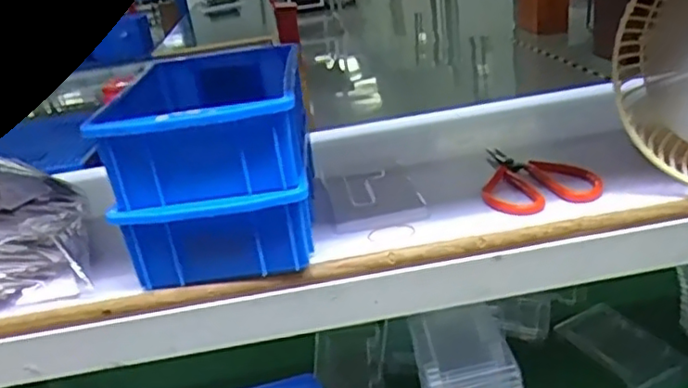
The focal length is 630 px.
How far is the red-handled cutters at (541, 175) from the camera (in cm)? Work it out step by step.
Edges: (487, 160), (603, 185)
Physical size ≈ 9.9 cm
Size in the image = √((603 − 487)² + (185 − 160)²) = 119 px
Depth = focal length × physical size ÷ size in the image = 630 × 9.9 ÷ 119 = 52.4 cm
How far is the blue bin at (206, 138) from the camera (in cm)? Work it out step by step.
Edges: (81, 134), (303, 105)
Physical size ≈ 17.5 cm
Size in the image = √((303 − 81)² + (134 − 105)²) = 224 px
Depth = focal length × physical size ÷ size in the image = 630 × 17.5 ÷ 224 = 49.2 cm
